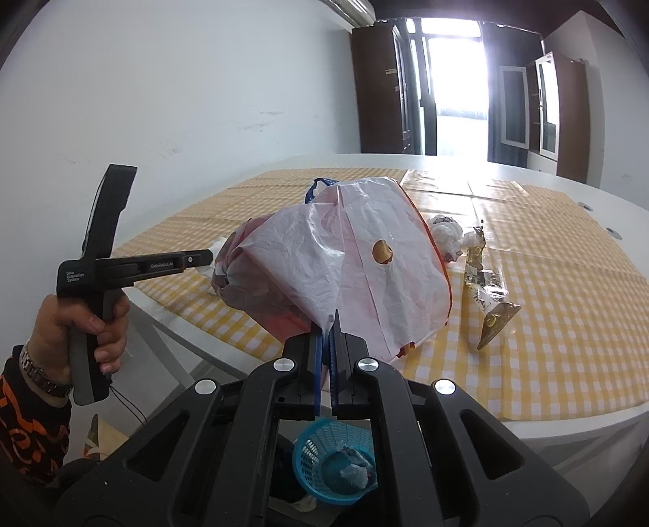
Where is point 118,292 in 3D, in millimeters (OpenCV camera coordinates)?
(-184, 32, 167)

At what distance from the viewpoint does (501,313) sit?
16.4 cm

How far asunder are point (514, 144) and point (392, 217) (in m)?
3.417

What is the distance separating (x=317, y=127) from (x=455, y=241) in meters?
1.623

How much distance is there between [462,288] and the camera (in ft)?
0.820

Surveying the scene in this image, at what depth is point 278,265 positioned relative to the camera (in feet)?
0.372

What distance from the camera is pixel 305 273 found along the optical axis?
0.375 feet

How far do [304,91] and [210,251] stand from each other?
155.1 centimetres

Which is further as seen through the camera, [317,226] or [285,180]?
[285,180]

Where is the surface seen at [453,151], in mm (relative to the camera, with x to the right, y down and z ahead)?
(1861, -1505, 2976)

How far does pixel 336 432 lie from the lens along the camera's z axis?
1.931 feet

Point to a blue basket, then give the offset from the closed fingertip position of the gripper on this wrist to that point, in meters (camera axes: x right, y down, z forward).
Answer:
[336,458], offset (0.046, 0.627, 0.494)

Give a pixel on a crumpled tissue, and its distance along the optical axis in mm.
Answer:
[446, 235], 277 mm

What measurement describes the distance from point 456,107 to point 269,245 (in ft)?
12.280

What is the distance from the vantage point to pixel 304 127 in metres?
1.471

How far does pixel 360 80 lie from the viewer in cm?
202.0

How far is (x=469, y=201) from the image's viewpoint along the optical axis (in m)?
0.486

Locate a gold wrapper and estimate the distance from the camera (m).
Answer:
[486, 292], 0.202 m

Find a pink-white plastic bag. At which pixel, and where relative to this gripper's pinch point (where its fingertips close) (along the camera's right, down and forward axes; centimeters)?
[357,259], offset (1.8, -3.5, 0.9)

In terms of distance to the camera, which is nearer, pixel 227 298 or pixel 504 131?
pixel 227 298

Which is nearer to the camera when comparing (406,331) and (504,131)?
(406,331)
